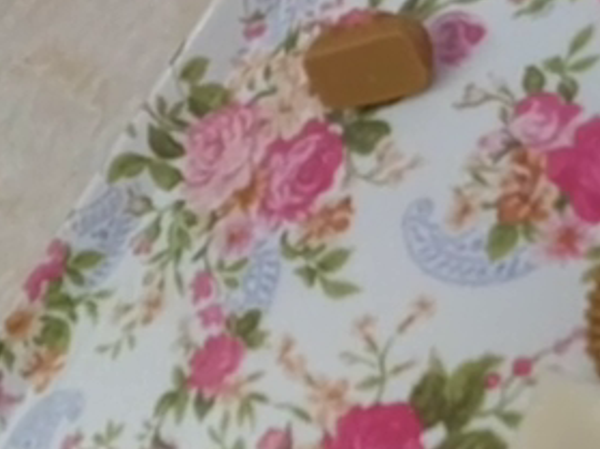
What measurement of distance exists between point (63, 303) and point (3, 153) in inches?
3.78

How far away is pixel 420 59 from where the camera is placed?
0.867 feet

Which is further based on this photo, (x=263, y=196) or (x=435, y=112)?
(x=263, y=196)

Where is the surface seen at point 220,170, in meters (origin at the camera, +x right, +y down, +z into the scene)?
(-0.022, -0.015, 0.309)

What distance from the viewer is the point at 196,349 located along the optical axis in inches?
11.08

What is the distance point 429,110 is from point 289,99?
49 mm

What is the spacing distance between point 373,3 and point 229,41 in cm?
4.8

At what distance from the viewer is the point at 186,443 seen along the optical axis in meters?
0.269

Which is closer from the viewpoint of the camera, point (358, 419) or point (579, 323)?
point (579, 323)

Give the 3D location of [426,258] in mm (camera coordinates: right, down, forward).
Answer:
(29, 8, 250)

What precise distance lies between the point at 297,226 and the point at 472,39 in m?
0.065

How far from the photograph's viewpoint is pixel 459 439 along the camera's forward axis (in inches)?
8.80

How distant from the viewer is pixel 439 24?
282mm

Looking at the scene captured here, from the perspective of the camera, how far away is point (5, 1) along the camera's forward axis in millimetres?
450

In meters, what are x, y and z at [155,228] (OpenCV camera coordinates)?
(-0.041, 0.001, 0.315)

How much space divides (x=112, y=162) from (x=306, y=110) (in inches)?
2.42

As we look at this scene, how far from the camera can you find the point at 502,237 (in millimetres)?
240

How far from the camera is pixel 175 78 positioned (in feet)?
1.053

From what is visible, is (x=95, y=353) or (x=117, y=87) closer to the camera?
(x=95, y=353)

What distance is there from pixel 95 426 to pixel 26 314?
0.044 metres

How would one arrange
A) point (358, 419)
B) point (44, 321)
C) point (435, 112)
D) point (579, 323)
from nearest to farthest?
point (579, 323)
point (358, 419)
point (435, 112)
point (44, 321)

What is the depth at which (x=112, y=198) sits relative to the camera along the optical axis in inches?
12.59

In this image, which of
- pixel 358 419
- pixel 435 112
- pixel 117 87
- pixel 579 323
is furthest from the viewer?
pixel 117 87
